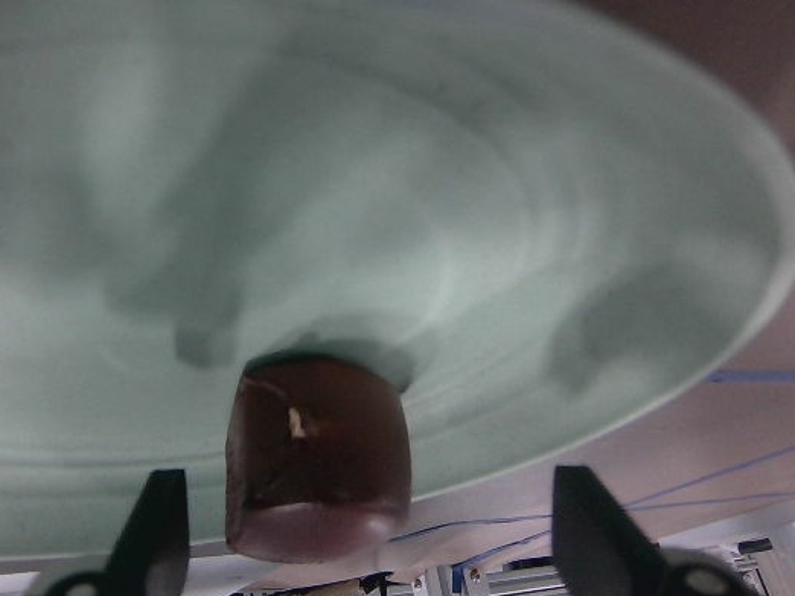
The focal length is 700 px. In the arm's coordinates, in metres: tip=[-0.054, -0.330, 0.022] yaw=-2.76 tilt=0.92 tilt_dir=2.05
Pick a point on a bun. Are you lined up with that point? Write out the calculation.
Bun: at (316, 461)
Where the gripper would land, going straight down: (366, 493)
Offset right in the picture ≈ -0.011 m
Offset up in the picture ≈ 0.026 m
Picture right, in the arm's axes = (cos(yaw), sin(yaw)) = (cos(-2.76), sin(-2.76)) = (-0.928, -0.372)
Picture up, in the arm's axes = (-sin(yaw), cos(yaw)) = (0.372, -0.928)
Move = offset right × picture right + offset up × picture up = -0.011 × (-0.928, -0.372) + 0.026 × (0.372, -0.928) = (0.020, -0.020) m
Goal = tip + move = (-0.054, -0.330) + (0.020, -0.020) = (-0.034, -0.350) m
Distance to move = √(0.020² + (-0.020)²) = 0.028 m
Lined up (within 0.02 m)? 0.028 ≥ 0.02, so no
